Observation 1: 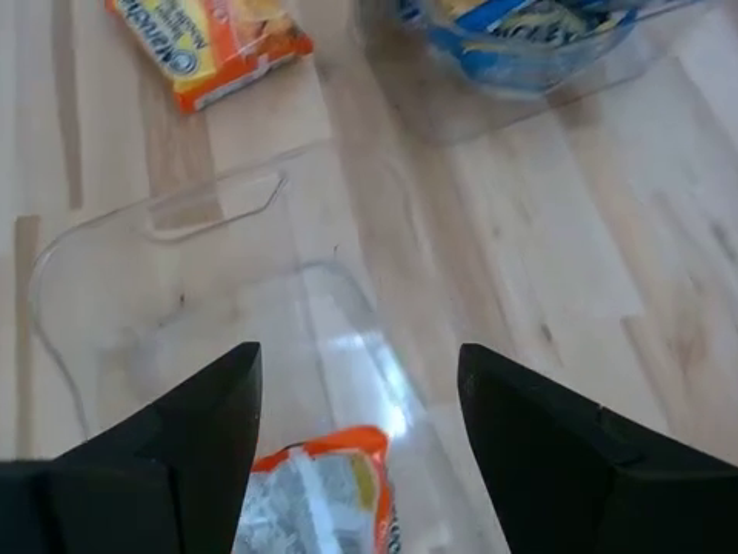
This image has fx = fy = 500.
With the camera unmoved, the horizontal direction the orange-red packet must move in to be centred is right.
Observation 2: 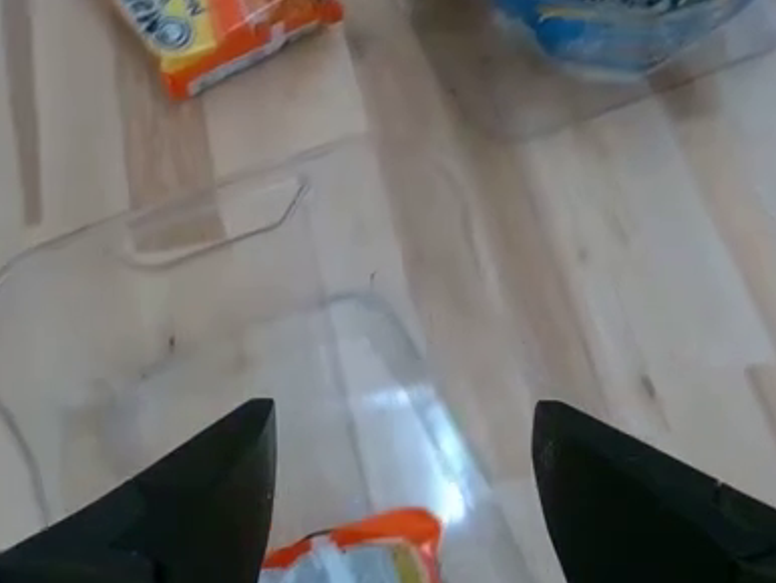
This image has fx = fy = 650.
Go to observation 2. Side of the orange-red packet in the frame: left.
